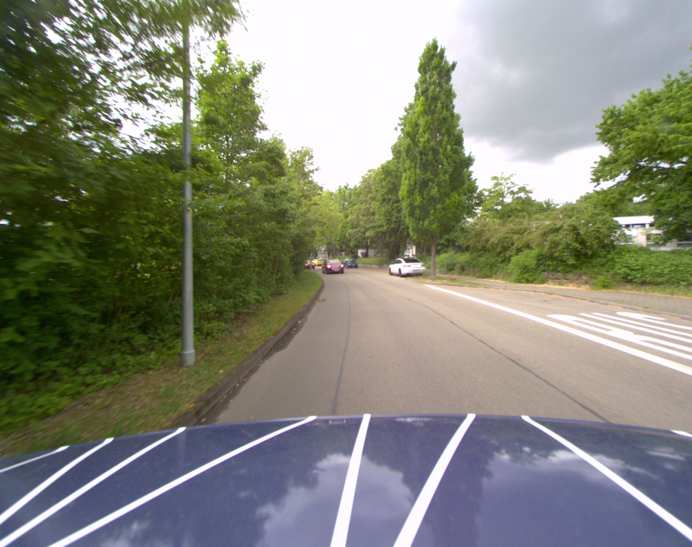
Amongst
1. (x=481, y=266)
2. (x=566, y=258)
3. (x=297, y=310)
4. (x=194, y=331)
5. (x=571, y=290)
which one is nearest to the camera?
(x=194, y=331)

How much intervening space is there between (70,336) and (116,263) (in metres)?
1.04

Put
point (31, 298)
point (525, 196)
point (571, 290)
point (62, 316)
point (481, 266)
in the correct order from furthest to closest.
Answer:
1. point (525, 196)
2. point (481, 266)
3. point (571, 290)
4. point (62, 316)
5. point (31, 298)

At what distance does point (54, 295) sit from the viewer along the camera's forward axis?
3.15 meters

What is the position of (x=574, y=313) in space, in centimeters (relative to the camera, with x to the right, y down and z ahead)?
(619, 107, 790)

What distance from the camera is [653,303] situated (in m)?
8.27

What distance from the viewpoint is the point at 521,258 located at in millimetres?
14484

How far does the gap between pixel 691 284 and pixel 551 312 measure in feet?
17.9

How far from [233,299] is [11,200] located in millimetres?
5089

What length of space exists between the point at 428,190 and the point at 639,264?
9539 millimetres

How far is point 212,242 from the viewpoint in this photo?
650cm

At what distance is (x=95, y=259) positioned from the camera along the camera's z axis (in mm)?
3410

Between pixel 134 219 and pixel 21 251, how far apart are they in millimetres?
877

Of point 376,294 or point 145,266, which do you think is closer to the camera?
point 145,266

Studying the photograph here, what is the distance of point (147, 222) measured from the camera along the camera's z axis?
3876mm

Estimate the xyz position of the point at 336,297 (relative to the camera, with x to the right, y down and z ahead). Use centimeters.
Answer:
(-34, 106, 1390)

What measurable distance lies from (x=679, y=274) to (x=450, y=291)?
24.9 feet

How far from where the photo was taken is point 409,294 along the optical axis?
1387cm

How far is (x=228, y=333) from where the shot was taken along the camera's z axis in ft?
20.6

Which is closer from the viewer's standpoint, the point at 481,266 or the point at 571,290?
the point at 571,290

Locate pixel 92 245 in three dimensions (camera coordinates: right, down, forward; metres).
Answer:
(-2.47, -0.28, 3.22)

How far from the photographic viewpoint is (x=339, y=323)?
832 centimetres
